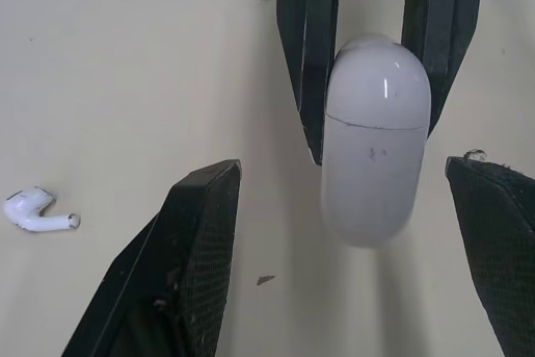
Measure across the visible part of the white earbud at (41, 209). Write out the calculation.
Actual size: about 1.8 cm
Endpoints: (41, 189), (41, 231)
Apparent size = 231 - 189 = 42 px
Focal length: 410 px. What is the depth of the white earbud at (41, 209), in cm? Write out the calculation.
Depth = focal length * actual size / apparent size = 410 * 1.8 / 42 = 17.6 cm
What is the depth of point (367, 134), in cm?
7.8
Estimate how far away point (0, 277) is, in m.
0.165
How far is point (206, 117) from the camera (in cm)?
20.6
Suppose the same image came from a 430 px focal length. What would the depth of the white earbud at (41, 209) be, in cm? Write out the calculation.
Depth = focal length * actual size / apparent size = 430 * 1.8 / 42 = 18.4 cm
